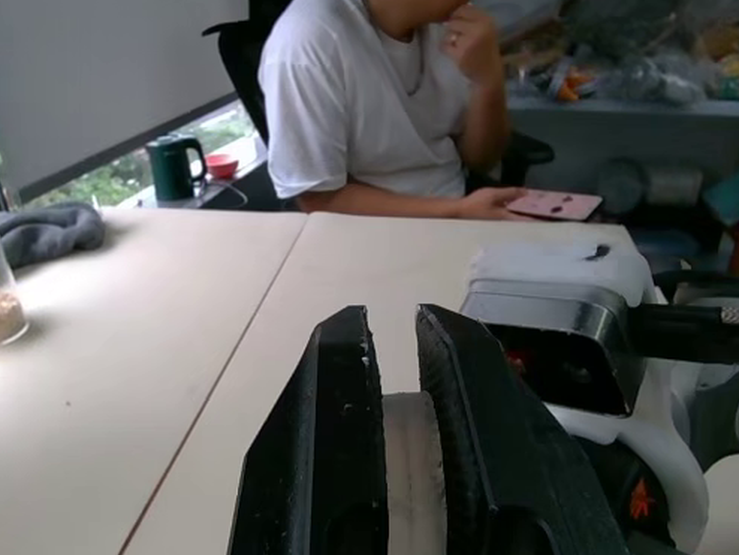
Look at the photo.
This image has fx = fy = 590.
Prompt: Let me know the depth of the point at (474, 141). A rough figure will do. Say it as you would aloud.
Response: One hundred centimetres.

Prompt: The point at (488, 66) or the point at (159, 412), farther from camera?
Response: The point at (488, 66).

Prompt: I want to know how far the point at (207, 443) is from the camera. A rough figure will do. Say it as you would aloud.
Response: Forty centimetres.

